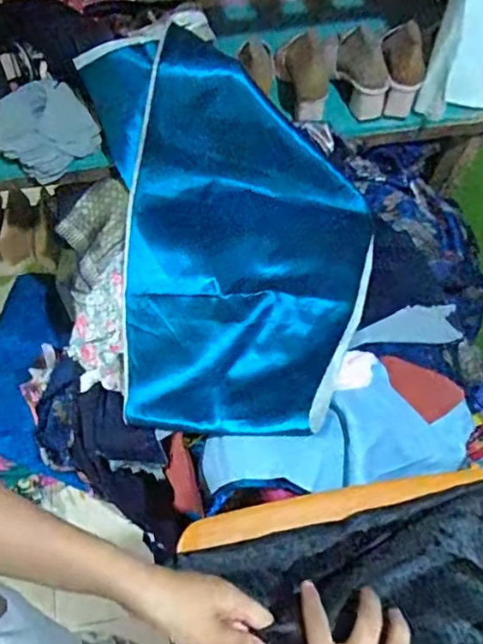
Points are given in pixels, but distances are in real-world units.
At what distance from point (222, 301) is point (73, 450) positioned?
569mm

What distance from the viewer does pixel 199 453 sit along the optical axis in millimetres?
867

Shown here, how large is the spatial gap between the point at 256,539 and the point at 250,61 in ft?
2.652

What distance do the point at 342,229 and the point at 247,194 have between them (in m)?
0.170

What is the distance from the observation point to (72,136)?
916 mm

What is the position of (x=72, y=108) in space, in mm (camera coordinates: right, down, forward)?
(-297, -373, 926)

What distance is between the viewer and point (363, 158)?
3.354ft

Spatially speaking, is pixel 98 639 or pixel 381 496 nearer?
pixel 381 496

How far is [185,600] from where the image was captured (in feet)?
1.355

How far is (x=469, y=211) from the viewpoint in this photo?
3.991 feet

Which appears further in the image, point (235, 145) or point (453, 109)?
point (453, 109)

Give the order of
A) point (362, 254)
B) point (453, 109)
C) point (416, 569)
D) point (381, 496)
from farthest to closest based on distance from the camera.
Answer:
1. point (453, 109)
2. point (362, 254)
3. point (381, 496)
4. point (416, 569)

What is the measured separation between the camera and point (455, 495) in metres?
0.578

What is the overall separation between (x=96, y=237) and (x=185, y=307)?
0.251m

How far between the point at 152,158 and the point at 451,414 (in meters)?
0.603

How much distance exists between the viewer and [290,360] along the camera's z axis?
79.8 centimetres

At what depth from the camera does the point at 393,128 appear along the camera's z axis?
1019 millimetres

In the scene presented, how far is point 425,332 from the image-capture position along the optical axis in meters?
0.824

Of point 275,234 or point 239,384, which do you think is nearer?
point 239,384

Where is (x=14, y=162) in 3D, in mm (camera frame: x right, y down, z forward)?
(-393, -276, 904)

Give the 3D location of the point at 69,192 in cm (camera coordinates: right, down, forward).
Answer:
(-33.6, -25.2, 103.2)

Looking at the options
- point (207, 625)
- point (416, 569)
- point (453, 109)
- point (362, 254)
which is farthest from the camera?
point (453, 109)

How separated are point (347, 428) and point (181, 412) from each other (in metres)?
0.277
